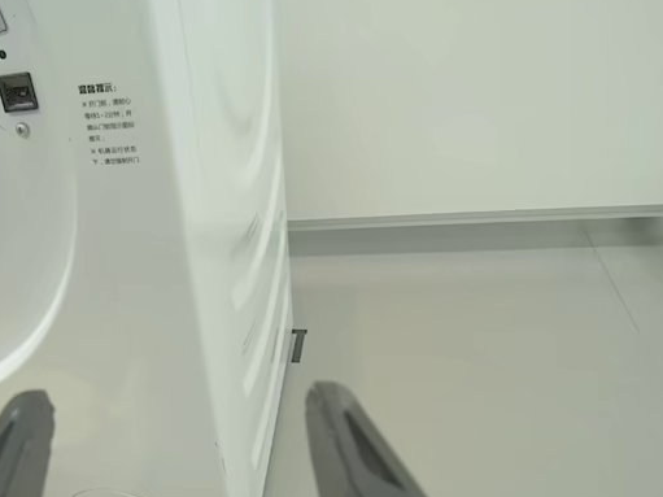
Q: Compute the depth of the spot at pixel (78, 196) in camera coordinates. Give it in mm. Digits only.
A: 372
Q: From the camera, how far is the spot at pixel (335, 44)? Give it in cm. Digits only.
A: 94.9
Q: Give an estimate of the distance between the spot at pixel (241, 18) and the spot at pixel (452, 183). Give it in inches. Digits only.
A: 22.9
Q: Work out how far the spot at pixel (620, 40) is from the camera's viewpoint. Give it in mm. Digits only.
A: 973
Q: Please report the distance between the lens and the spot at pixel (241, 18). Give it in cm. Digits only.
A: 53.9
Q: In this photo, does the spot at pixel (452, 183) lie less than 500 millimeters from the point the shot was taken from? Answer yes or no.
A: no
